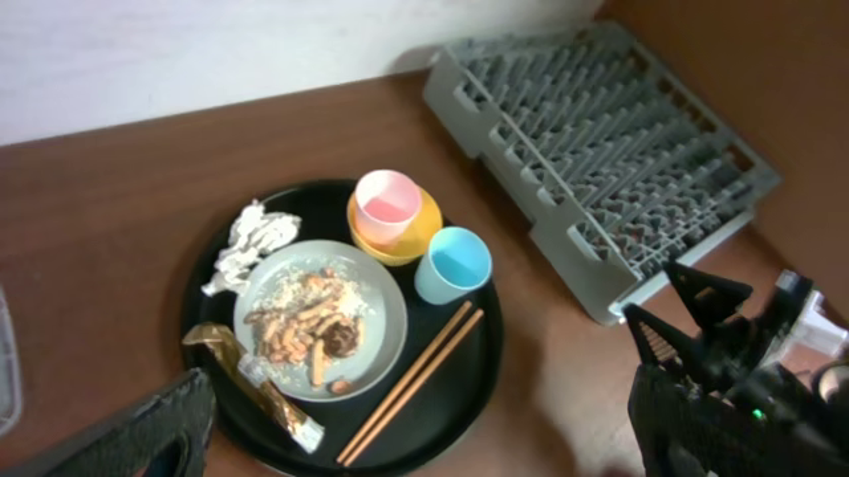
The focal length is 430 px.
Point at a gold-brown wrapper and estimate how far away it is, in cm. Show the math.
Pixel: (243, 366)
Opposite edges: (195, 326), (322, 437)
Apparent span = √((322 − 195)² + (437 − 326)²) = 169 px
Real span ≈ 16.6 cm
Distance from the camera = focal length × real span / apparent span = 430 × 16.6 / 169 = 42.2 cm
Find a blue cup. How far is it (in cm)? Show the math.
Pixel: (455, 265)
Opposite edges: (416, 279), (485, 246)
Apparent span = √((485 − 416)² + (279 − 246)²) = 76 px
Real span ≈ 9.1 cm
Distance from the camera = focal length × real span / apparent span = 430 × 9.1 / 76 = 51.5 cm
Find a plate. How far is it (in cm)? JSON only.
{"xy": [311, 256], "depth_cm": 51.8}
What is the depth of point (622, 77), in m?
0.864
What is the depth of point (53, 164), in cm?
49.7
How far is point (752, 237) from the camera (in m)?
0.841
